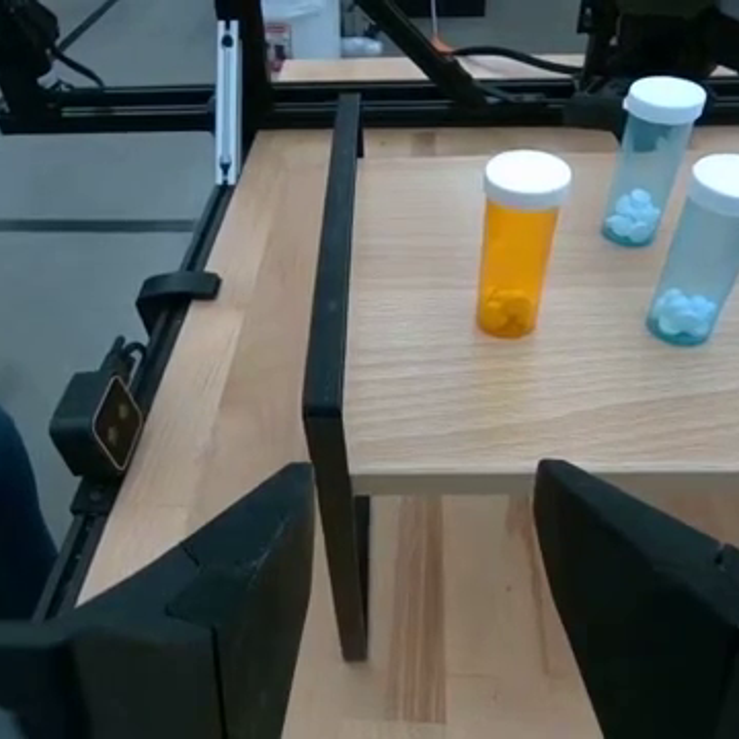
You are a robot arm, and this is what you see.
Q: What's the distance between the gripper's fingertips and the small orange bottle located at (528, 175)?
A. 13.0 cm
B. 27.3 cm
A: A.
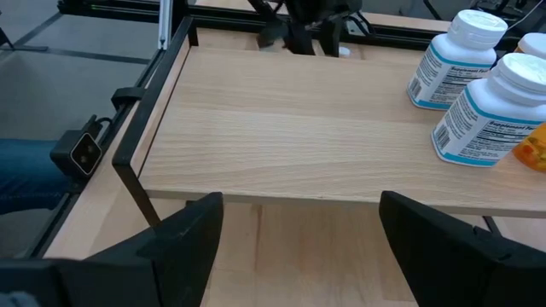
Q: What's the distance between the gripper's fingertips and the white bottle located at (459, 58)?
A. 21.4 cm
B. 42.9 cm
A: A.
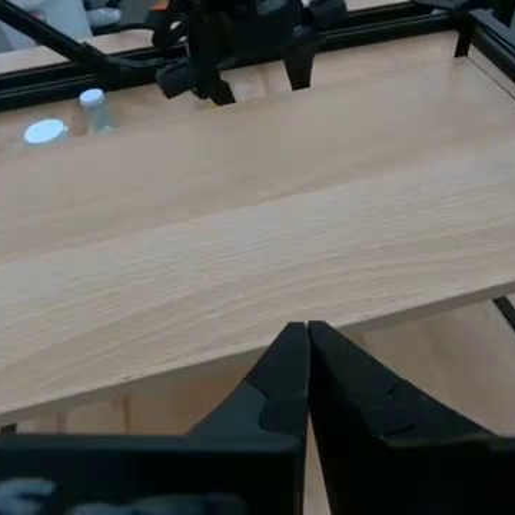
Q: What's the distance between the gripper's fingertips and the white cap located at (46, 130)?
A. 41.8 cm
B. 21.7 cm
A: A.
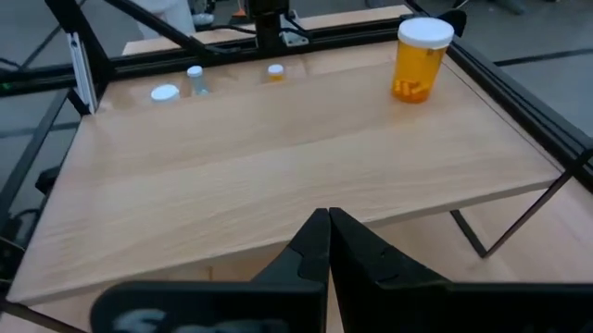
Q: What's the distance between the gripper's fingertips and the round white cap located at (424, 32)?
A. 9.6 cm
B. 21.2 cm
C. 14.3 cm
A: B.
